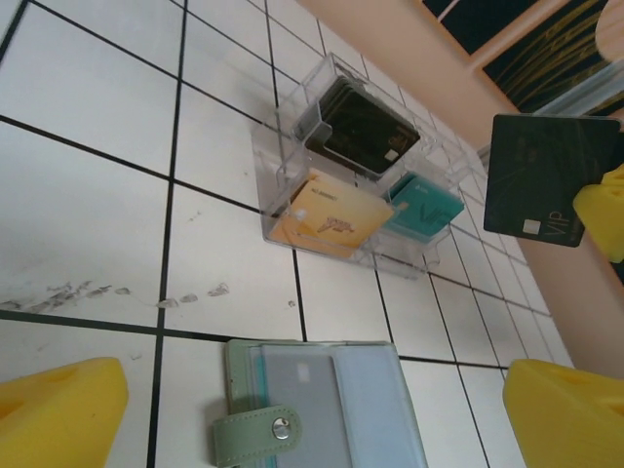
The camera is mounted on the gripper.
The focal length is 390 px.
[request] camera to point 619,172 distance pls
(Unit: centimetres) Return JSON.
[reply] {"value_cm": 19}
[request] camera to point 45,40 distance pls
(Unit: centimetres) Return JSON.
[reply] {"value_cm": 23}
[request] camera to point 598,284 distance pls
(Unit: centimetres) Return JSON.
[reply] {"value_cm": 69}
